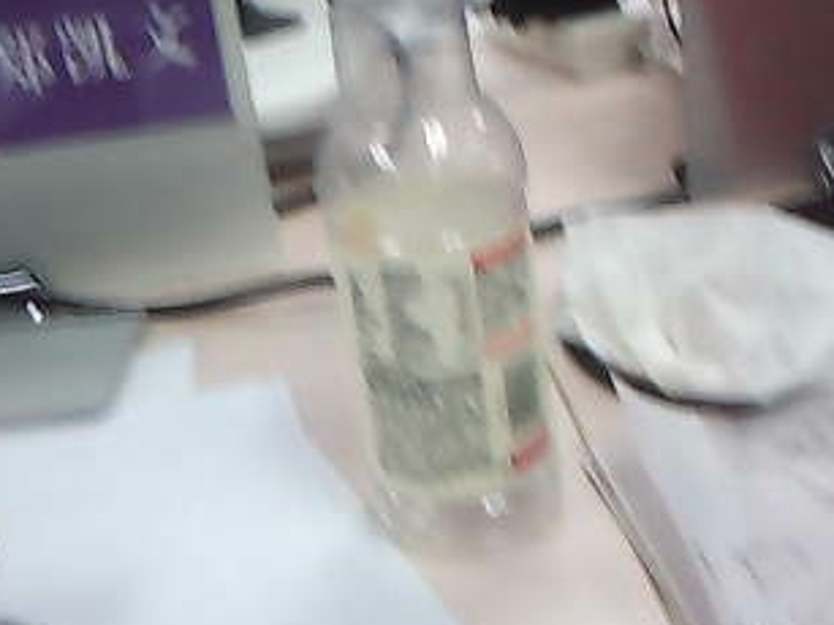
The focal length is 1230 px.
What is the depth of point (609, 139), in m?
0.715
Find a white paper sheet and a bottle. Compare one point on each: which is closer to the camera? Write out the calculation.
White paper sheet: at (180, 533), depth ≈ 43.5 cm
Bottle: at (422, 169), depth ≈ 35.8 cm
Comparison: 35.8 < 43.5
Closer: bottle
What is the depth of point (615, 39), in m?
0.821
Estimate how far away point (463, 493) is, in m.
0.391
